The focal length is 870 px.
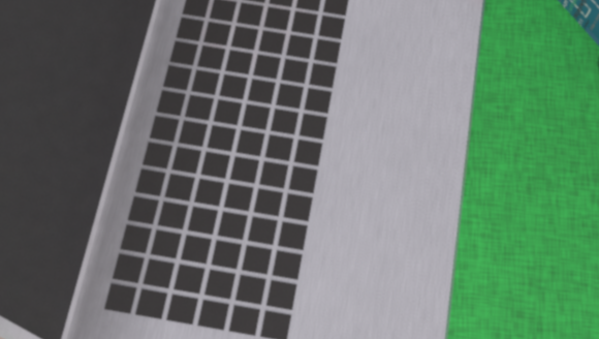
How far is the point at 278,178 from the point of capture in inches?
21.71

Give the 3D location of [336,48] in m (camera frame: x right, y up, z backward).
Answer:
(0.025, 0.082, -0.588)

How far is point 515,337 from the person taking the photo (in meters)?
0.528

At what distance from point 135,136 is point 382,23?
0.185 meters

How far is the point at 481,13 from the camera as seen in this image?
0.600 m

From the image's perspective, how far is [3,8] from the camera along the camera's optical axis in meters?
0.400

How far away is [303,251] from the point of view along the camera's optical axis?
0.534 m

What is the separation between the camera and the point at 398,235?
539mm

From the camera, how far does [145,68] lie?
0.581 m

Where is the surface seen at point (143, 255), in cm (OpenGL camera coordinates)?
(-9.6, -5.3, -53.3)

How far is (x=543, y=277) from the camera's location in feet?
1.778

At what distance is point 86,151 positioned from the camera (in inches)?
20.01

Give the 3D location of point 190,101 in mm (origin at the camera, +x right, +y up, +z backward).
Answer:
(-72, 45, -571)
